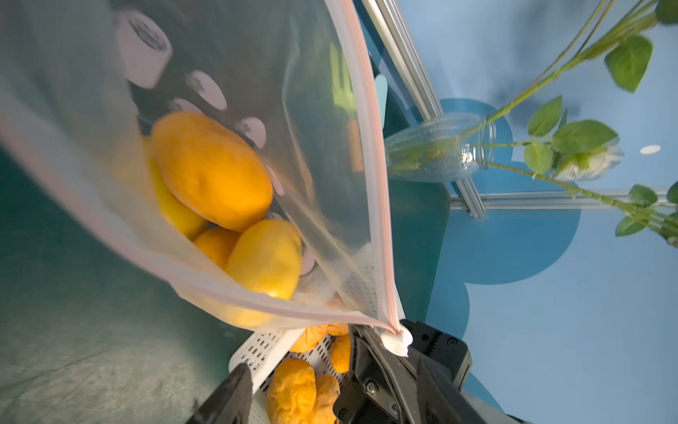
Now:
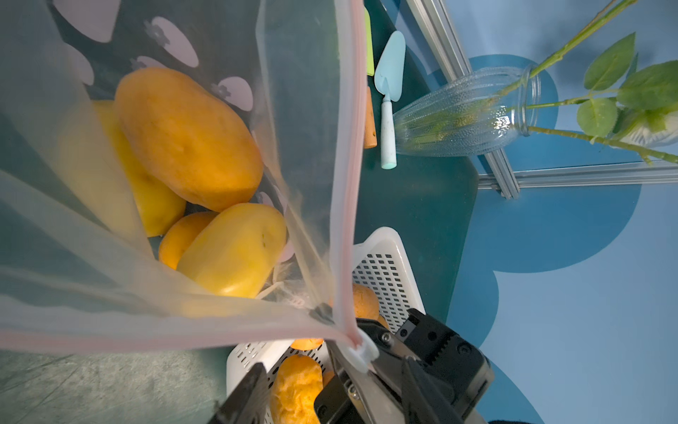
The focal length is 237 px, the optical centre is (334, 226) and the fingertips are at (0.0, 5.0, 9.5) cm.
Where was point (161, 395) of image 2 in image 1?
[168, 396]
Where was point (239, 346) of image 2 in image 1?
[241, 350]
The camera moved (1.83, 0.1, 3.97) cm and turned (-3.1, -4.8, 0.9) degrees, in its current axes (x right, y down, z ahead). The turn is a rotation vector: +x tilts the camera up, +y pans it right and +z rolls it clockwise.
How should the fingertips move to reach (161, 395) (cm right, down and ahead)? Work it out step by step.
Match in image 1: (168, 396)
Lens distortion: small
With the camera's turn undone = (168, 396) rotated by (3.1, 4.8, -0.9) degrees = (203, 372)
Shift in x = 203 − 161 = 42 px
Pixels from centre = 203 − 334 = -131 px
Depth = (focal length × move right − pixels from centre × move ahead) ÷ shift = (237 × 1.83 − (-131) × 3.97) ÷ 42 = (433.71 − (-520.07)) ÷ 42 = 953.78 ÷ 42 = 22.7 cm
Right of the camera ≈ -16.6 cm
Down from the camera ≈ 15.2 cm
Offset = (right, down, depth) − fingertips = (-16.6, 15.2, 22.7) − (0.0, 5.0, 9.5) = (-16.6, 10.2, 13.2) cm
Is that point where the fingertips would close? no
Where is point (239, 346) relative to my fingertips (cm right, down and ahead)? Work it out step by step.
Match in image 1: (241, 350)
Lens distortion: small
With the camera's turn undone = (241, 350) rotated by (3.1, 4.8, -0.9) degrees = (267, 332)
Shift in x = 267 − 239 = 28 px
Pixels from centre = 267 − 334 = -67 px
Depth = (focal length × move right − pixels from centre × move ahead) ÷ shift = (237 × 1.83 − (-67) × 3.97) ÷ 28 = (433.71 − (-265.99)) ÷ 28 = 699.7 ÷ 28 = 25.0 cm
Right of the camera ≈ -10.0 cm
Down from the camera ≈ 11.8 cm
Offset = (right, down, depth) − fingertips = (-10.0, 11.8, 25.0) − (0.0, 5.0, 9.5) = (-10.0, 6.8, 15.5) cm
Is that point where the fingertips would close? no
